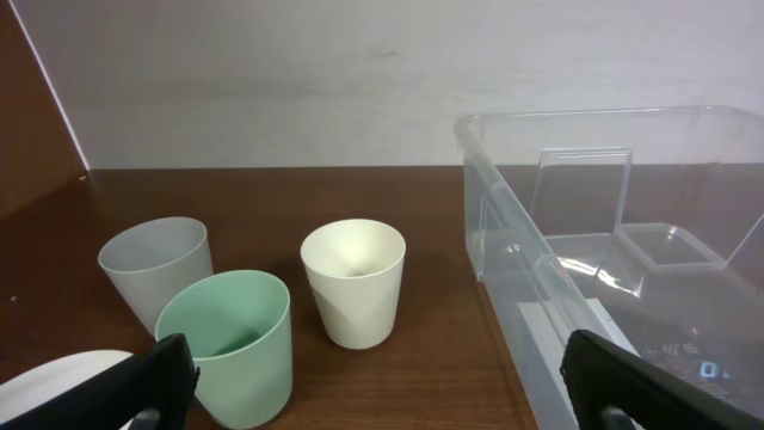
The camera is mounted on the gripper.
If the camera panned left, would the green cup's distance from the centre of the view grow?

No

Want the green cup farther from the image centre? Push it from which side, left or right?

Right

